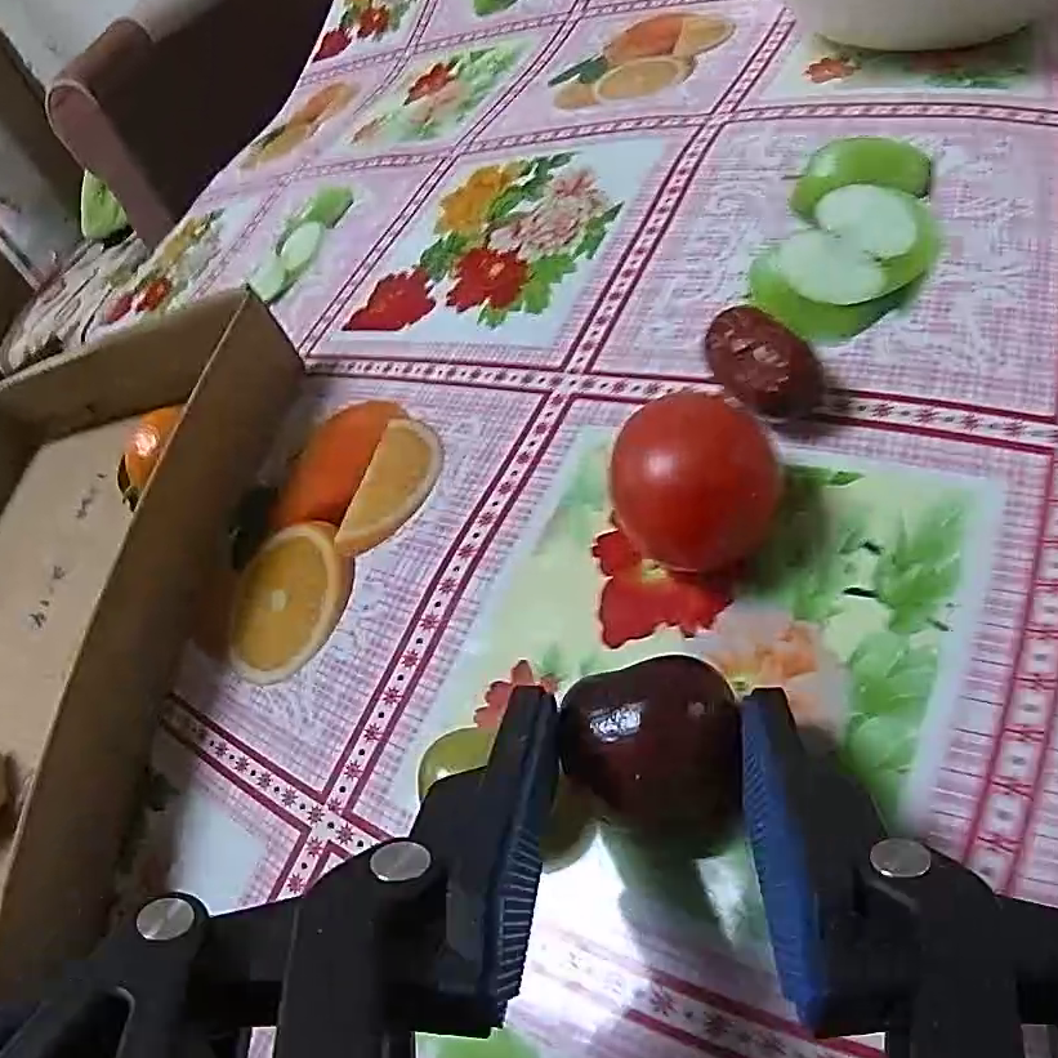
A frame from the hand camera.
Query: depth check: the tomato located at (x=688, y=472) vs the dark fruit located at (x=654, y=733), which is farther
Result: the tomato
Query: Edge to edge, how wide is the tomato located at (x=688, y=472)?
Result: 3.1 centimeters
